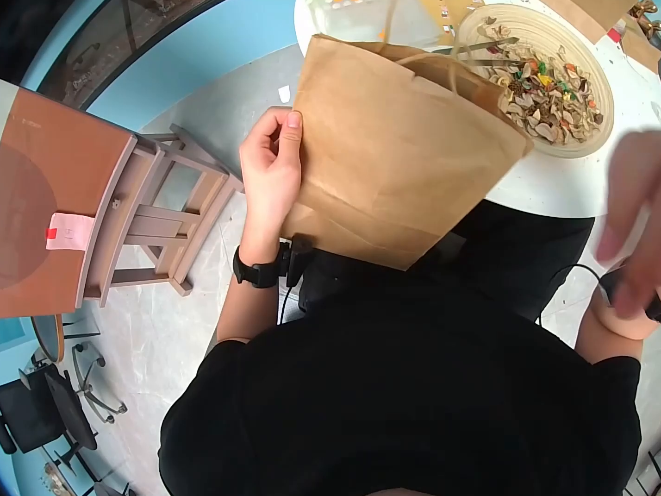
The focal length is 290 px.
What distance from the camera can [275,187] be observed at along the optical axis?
0.881ft

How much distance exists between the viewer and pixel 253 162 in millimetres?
265

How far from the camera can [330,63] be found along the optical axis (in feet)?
0.666

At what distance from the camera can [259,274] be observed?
0.333 m

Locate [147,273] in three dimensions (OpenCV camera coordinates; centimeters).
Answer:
(-82.1, 10.4, 106.5)

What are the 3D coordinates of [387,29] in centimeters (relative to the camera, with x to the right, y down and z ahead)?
(7.6, -35.8, 35.6)

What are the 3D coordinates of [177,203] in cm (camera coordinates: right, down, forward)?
(-78.6, -22.6, 128.6)

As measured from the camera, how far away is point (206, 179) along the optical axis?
0.956 metres

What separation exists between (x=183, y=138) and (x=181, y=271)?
60.4cm

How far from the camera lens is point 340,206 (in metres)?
0.319

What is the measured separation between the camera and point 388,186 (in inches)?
10.55

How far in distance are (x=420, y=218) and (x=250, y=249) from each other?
0.191 m

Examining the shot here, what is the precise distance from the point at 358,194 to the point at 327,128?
7.6 cm

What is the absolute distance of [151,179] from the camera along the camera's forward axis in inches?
41.57

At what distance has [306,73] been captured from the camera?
21.7 cm
